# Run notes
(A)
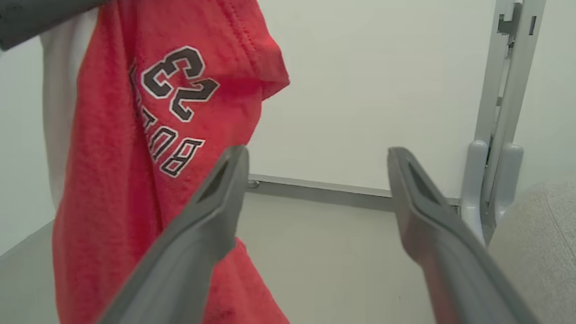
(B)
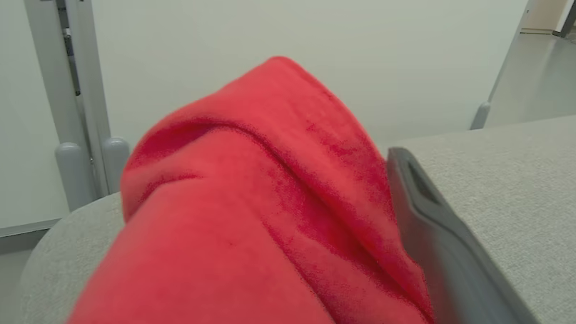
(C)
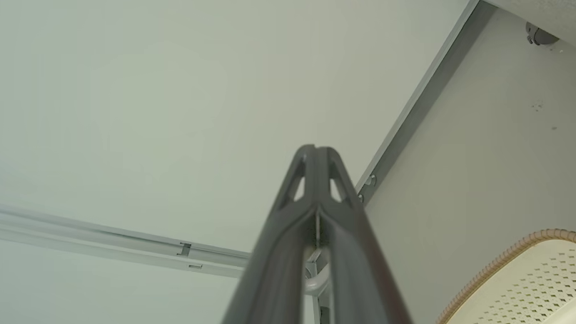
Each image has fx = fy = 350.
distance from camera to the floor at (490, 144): 667 mm
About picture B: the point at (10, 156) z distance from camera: 579 mm
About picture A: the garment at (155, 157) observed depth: 157 mm
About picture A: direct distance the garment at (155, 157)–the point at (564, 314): 367 mm
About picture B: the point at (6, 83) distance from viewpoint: 516 mm
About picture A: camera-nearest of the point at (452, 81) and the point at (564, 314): the point at (564, 314)
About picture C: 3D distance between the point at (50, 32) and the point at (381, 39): 703 mm
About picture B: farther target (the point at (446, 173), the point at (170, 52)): the point at (170, 52)
